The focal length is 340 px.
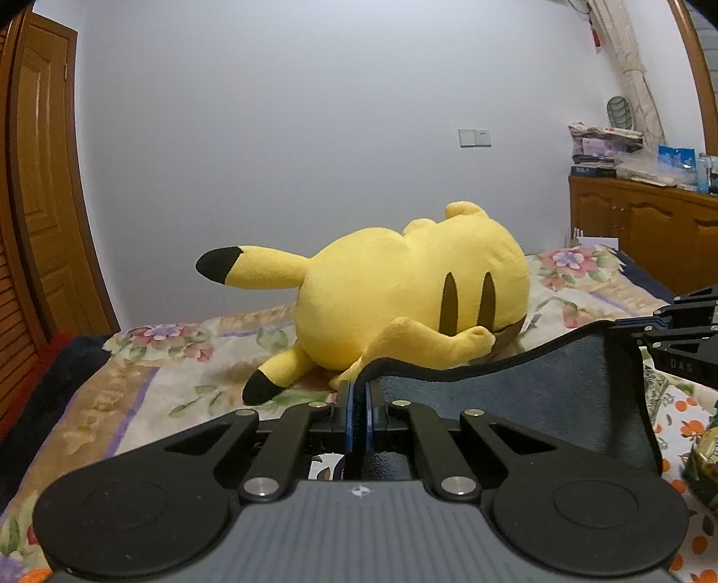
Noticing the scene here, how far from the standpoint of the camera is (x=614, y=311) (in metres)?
0.570

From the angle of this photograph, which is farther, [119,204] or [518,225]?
[518,225]

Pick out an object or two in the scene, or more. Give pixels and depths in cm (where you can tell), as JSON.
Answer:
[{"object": "floral bedspread", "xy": [148, 381], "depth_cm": 51.8}, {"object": "wooden cabinet", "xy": [651, 233]}, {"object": "big yellow plush toy", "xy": [404, 305], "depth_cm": 44.8}, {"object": "wooden door", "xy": [36, 180]}, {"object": "dark grey towel", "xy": [530, 386], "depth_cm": 21.4}]

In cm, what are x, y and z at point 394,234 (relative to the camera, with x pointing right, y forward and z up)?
(4.8, 50.2, 11.6)

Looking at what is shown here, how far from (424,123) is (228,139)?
2.896 feet

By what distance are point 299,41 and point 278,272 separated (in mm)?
1349

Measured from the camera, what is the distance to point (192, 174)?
1.280m

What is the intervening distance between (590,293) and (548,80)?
1.435 meters

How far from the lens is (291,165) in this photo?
134.0cm

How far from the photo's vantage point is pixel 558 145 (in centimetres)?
142.2

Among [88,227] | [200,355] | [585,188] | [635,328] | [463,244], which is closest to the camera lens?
[635,328]

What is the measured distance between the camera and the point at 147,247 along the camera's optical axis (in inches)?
53.59

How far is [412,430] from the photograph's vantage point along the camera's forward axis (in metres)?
0.090

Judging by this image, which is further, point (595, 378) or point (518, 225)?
point (518, 225)

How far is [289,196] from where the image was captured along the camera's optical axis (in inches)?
54.75

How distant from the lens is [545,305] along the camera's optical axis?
637 mm

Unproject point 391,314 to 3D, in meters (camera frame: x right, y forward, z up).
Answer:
(0.037, 0.440, -0.006)

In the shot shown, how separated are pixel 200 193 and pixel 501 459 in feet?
5.154
